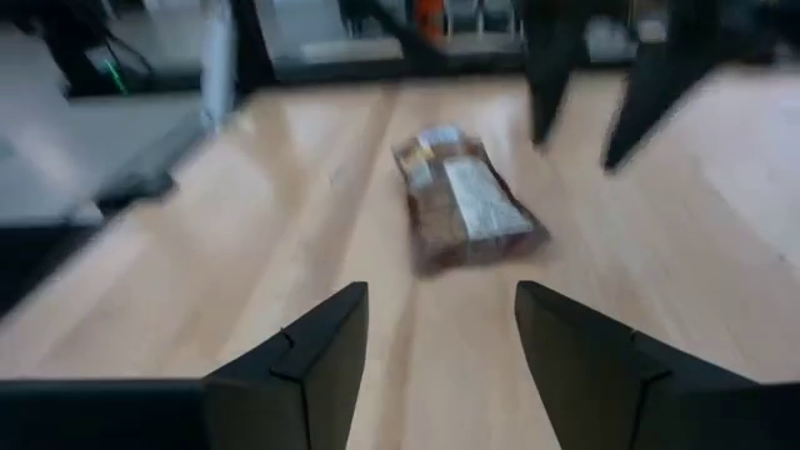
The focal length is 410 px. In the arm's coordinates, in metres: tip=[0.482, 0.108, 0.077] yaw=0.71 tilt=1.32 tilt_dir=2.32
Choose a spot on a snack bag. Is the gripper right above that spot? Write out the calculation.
Snack bag: at (473, 226)
Going straight down, the gripper lands at: (453, 439)
Error right in the picture ≈ 0.022 m
Error up in the picture ≈ 0.112 m
Picture right, in the arm's axes = (cos(yaw), sin(yaw)) = (cos(0.71), sin(0.71)) = (0.758, 0.652)
Picture up, in the arm's axes = (-sin(yaw), cos(yaw)) = (-0.652, 0.758)
Move = error right × picture right + error up × picture up = 0.022 × (0.758, 0.652) + 0.112 × (-0.652, 0.758) = (-0.056, 0.099) m
New position = tip + move = (0.482, 0.108) + (-0.056, 0.099) = (0.426, 0.207) m
Distance to move = √((-0.056)² + 0.099²) = 0.114 m
Lined up (within 0.02 m)? 0.114 ≥ 0.02, so no
